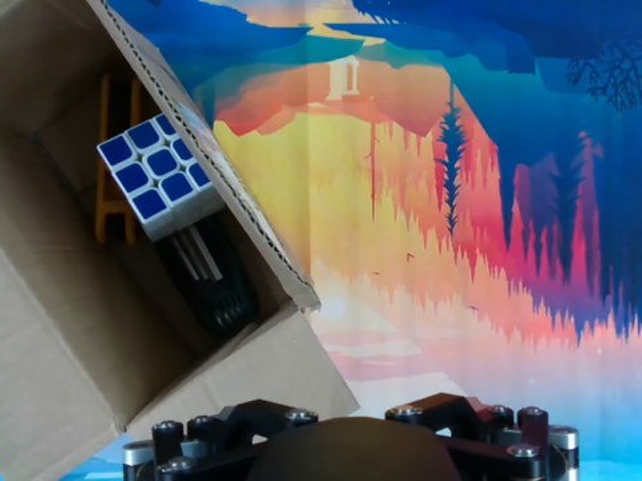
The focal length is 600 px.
Looking through the camera, pixel x=114, y=52 is about 0.419 metres away.
Between pixel x=34, y=211 and pixel x=113, y=405, the lens is nearest to pixel x=113, y=405.
In this image, the depth of pixel x=524, y=99 is roughly 0.440 metres.
Given pixel x=294, y=324 and pixel x=80, y=148, the farther one from the lens is pixel x=80, y=148.
